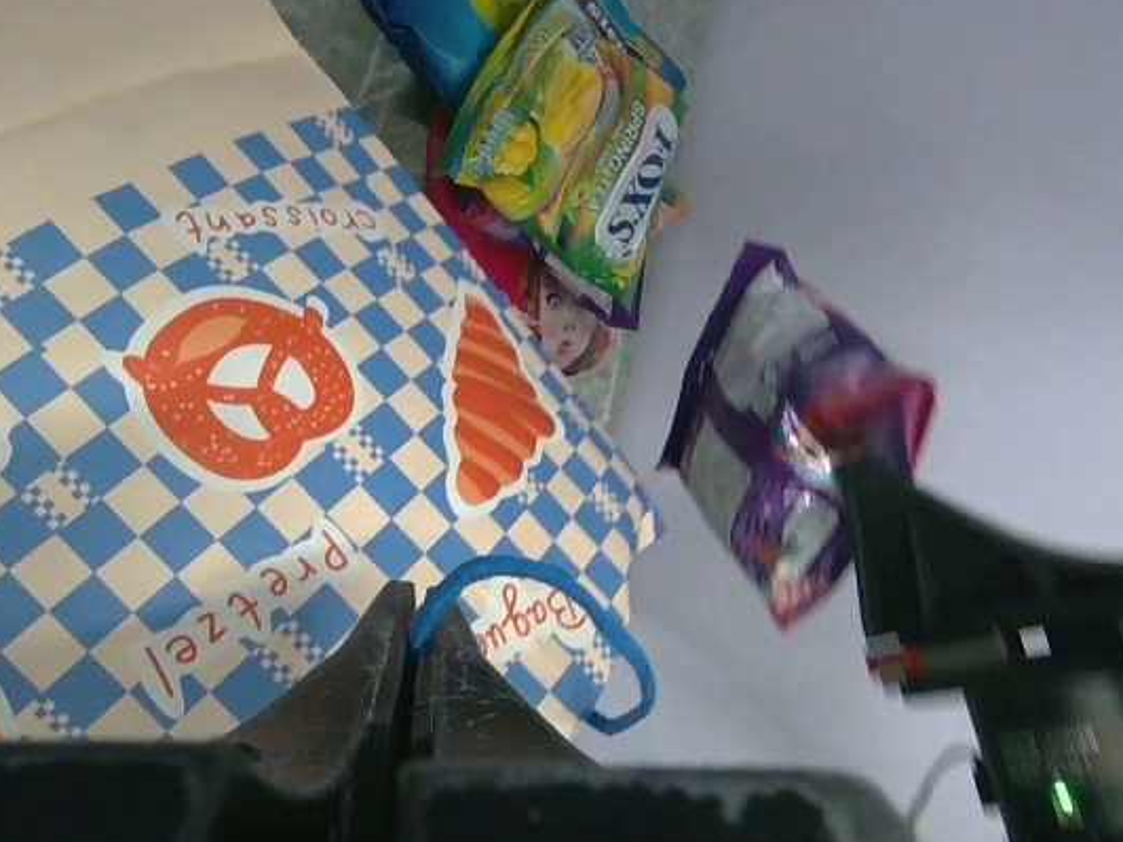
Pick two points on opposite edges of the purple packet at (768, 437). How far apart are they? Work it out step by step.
Real size ≈ 11.5 cm
Edges: (703, 513), (862, 332)
Size in the image = √((862 - 703)² + (513 - 332)²) = 241 px
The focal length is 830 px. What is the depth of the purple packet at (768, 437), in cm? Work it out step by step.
Distance = focal length × real size / size in the image = 830 × 11.5 / 241 = 39.6 cm
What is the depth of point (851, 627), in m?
0.773
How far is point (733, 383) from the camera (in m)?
0.400
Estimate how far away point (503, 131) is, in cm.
44.9
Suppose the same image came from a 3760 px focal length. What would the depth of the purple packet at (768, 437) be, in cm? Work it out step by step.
Distance = focal length × real size / size in the image = 3760 × 11.5 / 241 = 179.4 cm
